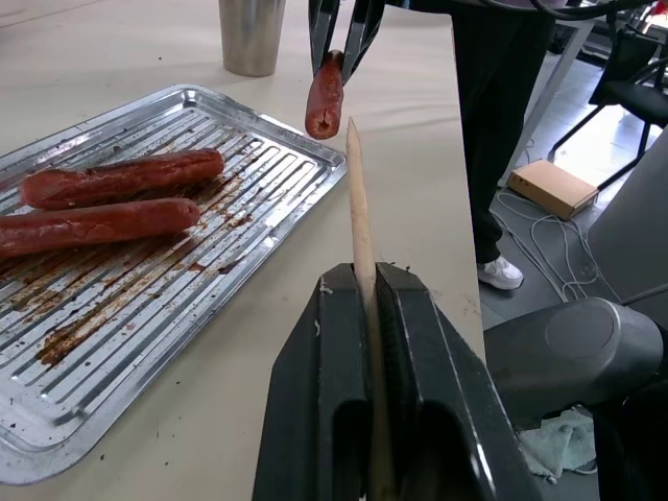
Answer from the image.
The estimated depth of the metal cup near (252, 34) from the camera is 35.0 centimetres.
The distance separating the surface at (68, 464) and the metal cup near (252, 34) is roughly 34.3 centimetres.
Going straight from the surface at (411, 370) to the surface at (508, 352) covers 37.4 centimetres.
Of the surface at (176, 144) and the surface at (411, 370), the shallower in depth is the surface at (411, 370).
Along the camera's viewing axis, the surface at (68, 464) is 10.8 centimetres out.
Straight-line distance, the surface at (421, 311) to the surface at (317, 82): 16.6 centimetres.
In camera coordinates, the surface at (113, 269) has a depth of 17.5 centimetres.
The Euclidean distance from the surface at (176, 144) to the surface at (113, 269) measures 10.9 centimetres.
